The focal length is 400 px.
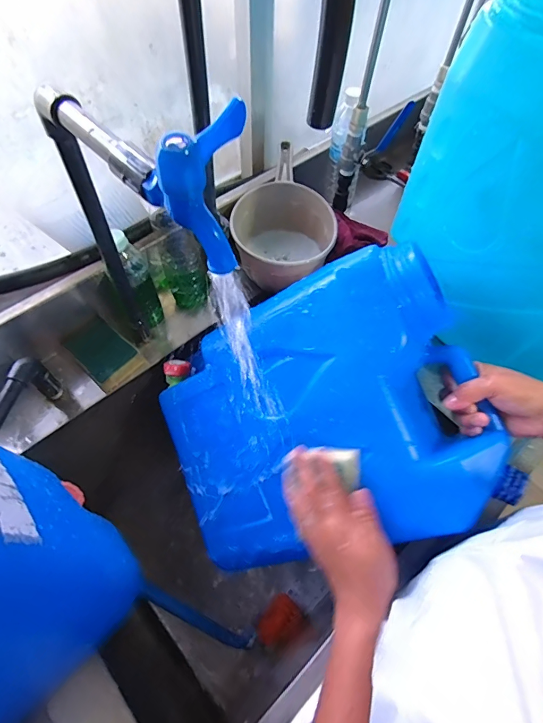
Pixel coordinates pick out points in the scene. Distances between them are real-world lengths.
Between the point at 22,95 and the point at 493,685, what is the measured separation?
0.722 metres

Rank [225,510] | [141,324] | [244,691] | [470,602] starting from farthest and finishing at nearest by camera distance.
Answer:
[244,691] → [141,324] → [225,510] → [470,602]

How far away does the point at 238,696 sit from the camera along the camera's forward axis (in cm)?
64.7

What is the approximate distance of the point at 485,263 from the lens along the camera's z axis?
1.561 ft

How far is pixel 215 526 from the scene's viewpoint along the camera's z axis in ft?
1.711

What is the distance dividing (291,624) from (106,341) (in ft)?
1.960

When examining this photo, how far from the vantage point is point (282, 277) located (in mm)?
623

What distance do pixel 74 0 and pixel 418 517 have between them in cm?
70.1

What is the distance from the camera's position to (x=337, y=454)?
16.52 inches

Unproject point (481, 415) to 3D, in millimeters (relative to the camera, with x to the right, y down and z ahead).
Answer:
(224, 58, 422)

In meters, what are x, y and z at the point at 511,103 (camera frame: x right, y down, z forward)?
(0.227, -0.245, 0.375)

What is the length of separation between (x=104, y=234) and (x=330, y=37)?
1.007ft

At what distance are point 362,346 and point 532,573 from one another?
0.240 meters

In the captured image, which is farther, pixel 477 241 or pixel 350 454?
pixel 477 241

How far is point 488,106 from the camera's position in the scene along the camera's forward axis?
388mm

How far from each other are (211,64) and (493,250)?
543mm

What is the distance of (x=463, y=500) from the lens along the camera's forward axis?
396 mm

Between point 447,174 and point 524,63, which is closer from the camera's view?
point 524,63

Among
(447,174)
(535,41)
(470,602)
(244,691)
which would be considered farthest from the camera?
(244,691)

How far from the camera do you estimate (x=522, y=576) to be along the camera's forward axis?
0.239m

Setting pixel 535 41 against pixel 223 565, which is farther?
pixel 223 565

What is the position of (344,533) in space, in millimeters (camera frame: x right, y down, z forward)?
(72, 171, 392)

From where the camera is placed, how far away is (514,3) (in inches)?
14.23
